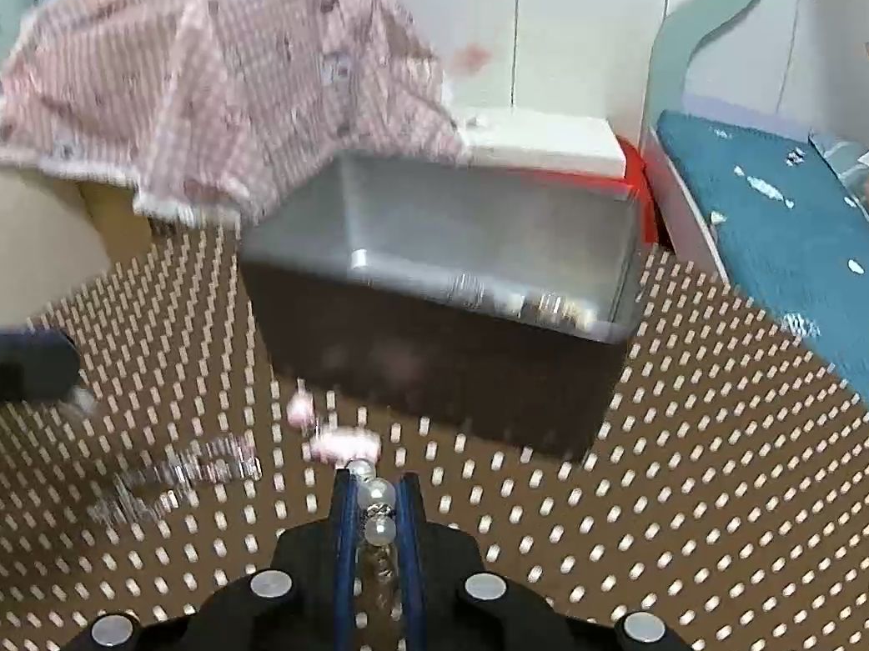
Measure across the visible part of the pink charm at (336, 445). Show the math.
Actual size ~ 2.7 cm
Edge pixels: (309, 444), (379, 449)
Apparent size = sqrt((379 - 309)**2 + (449 - 444)**2) = 70 px
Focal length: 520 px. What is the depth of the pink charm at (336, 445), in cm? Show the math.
Depth = focal length * actual size / apparent size = 520 * 2.7 / 70 = 20.1 cm
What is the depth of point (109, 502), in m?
0.19
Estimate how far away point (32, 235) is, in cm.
82.7
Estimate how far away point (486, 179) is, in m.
0.22
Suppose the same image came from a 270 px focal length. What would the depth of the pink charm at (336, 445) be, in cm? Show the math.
Depth = focal length * actual size / apparent size = 270 * 2.7 / 70 = 10.4 cm
